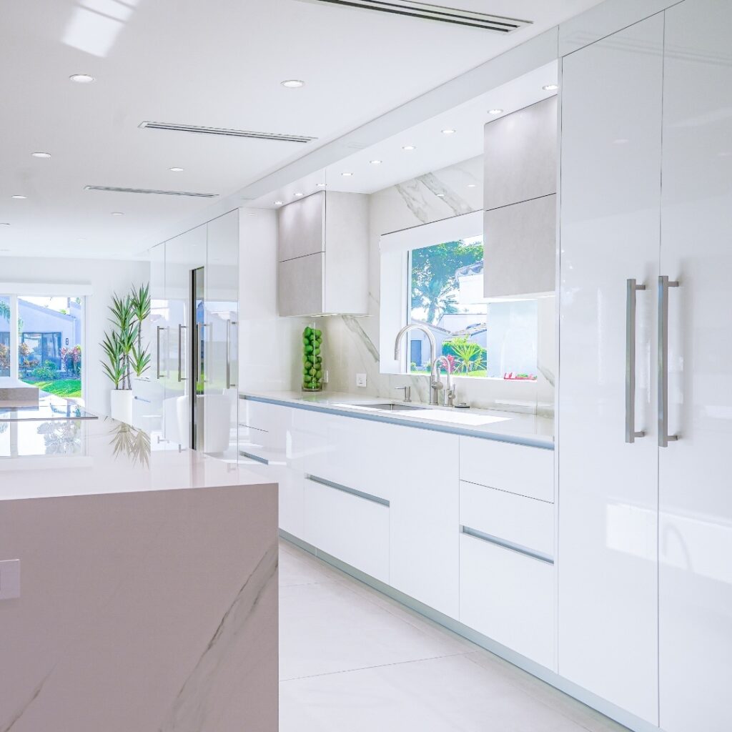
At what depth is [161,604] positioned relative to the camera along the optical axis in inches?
64.9

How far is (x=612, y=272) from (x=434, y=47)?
3.59 feet

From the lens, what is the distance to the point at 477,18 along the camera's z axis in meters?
2.79

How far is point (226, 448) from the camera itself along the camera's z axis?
6598 mm

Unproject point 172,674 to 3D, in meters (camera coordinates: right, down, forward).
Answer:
(-0.38, 0.60, 1.65)

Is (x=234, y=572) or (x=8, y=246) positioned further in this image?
(x=8, y=246)

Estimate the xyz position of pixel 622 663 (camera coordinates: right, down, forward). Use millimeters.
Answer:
(781, 903, 2580)

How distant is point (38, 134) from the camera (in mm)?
4352

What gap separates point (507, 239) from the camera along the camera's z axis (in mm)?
3492

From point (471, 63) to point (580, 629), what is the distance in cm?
209

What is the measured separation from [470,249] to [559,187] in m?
1.95

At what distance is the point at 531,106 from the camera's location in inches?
133

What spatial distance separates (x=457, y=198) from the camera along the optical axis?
4.61 m

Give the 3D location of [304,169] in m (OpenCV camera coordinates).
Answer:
(-0.36, -1.14, 4.93)

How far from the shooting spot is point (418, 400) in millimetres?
5016

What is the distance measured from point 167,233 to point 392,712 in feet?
19.9

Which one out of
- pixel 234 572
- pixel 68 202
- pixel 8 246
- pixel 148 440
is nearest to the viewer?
pixel 234 572

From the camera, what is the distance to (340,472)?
446 cm

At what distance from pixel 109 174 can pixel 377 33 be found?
2.99 m

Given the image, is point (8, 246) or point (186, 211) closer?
point (186, 211)

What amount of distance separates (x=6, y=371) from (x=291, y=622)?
7894mm

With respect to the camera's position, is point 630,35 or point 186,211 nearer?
point 630,35

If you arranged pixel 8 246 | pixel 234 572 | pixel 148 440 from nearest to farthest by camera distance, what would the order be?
pixel 234 572 → pixel 148 440 → pixel 8 246
